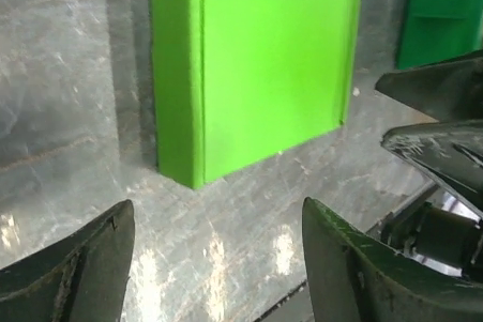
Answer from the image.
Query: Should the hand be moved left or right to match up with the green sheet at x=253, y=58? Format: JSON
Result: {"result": "right"}
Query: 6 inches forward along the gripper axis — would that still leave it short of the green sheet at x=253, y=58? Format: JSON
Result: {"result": false}
